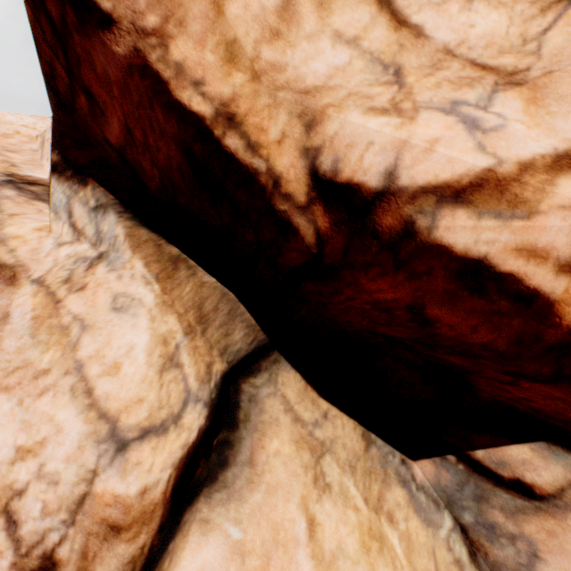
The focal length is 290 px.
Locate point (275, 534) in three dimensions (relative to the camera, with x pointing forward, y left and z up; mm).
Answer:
(3270, 117, -2856)

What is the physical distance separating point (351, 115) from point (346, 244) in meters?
1.25

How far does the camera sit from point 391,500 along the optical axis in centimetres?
388

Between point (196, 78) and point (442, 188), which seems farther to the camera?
point (196, 78)

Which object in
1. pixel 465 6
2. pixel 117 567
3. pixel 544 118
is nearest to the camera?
pixel 117 567

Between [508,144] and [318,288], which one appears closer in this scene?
[508,144]

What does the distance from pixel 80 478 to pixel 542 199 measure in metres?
4.73

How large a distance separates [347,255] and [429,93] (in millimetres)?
1884

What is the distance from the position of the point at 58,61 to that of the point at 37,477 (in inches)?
179

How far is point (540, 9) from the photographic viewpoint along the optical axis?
11.5ft

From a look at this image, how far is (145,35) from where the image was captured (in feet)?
9.14

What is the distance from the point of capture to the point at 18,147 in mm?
5906

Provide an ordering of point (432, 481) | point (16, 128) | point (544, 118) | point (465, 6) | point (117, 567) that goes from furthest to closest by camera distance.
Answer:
point (16, 128), point (432, 481), point (465, 6), point (544, 118), point (117, 567)

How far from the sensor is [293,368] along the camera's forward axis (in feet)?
15.2

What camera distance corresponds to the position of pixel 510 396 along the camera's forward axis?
3504mm

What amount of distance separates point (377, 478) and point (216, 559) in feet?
7.53

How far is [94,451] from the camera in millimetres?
2635

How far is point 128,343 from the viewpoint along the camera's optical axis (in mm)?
3188

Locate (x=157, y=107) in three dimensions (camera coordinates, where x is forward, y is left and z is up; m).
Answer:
(2.99, 1.34, 1.86)

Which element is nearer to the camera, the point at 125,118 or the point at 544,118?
the point at 544,118

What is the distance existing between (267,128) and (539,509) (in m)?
5.48

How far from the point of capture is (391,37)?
3203 millimetres

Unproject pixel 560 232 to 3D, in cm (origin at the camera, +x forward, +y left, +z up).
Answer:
(237, -229, 44)
